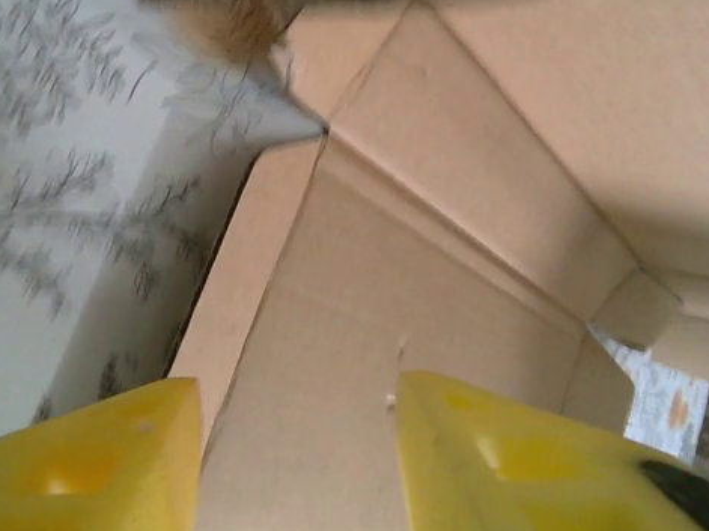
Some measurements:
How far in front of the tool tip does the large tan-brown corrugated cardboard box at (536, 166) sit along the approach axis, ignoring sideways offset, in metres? The large tan-brown corrugated cardboard box at (536, 166) is 0.165 metres ahead.
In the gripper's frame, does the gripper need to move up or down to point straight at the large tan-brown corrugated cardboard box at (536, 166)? In the gripper's frame, the vertical direction toward the large tan-brown corrugated cardboard box at (536, 166) is down.
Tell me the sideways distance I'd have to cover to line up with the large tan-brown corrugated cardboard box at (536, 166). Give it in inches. It's 4.2 inches to the right.
